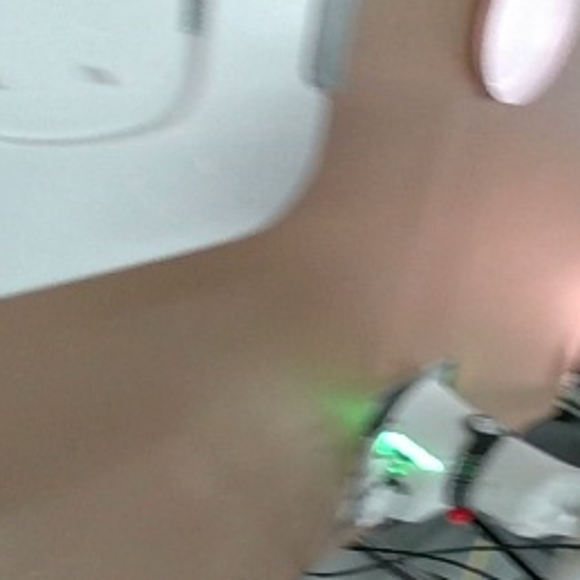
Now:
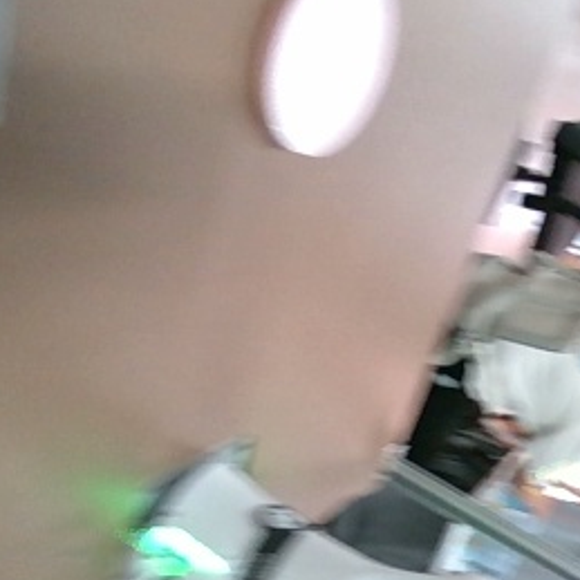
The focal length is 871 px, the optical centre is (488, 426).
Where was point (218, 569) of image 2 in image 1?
[435, 468]
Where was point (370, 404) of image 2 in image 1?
[551, 333]
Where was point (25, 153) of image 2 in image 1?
hidden
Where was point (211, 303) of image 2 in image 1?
[431, 237]
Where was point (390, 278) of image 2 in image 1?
[572, 215]
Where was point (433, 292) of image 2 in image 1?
out of view
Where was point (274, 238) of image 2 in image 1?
[481, 179]
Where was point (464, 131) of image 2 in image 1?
out of view
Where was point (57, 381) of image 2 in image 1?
[321, 302]
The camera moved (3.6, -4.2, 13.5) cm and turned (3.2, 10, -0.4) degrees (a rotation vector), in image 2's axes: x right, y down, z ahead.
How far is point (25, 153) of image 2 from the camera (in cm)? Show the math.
Match in image 1: hidden, so can't triangulate
Estimated depth ≈ 58.0 cm
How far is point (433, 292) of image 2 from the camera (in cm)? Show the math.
Match in image 1: out of view, so can't triangulate
Estimated depth ≈ 146.4 cm
